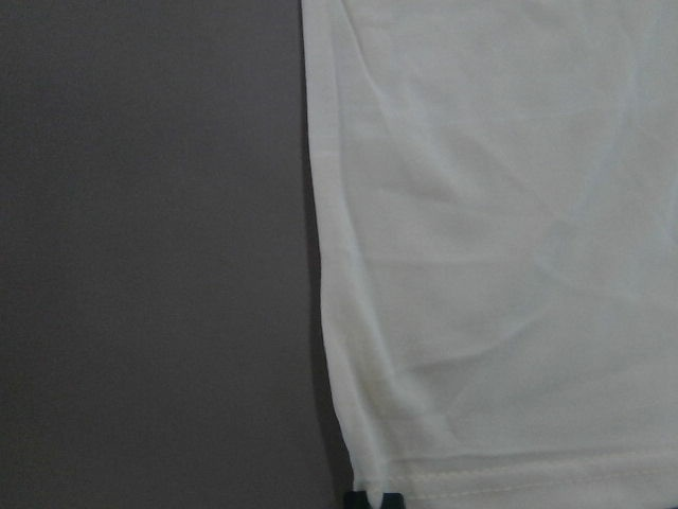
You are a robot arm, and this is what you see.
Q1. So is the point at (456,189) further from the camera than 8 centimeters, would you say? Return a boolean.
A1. true

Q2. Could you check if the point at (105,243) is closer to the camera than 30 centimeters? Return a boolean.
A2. true

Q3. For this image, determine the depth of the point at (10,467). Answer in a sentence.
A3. In this image, the depth of the point at (10,467) is roughly 14.7 centimeters.

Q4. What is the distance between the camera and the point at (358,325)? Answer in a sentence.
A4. Seen from the camera, the point at (358,325) lies at a depth of 16.0 centimeters.

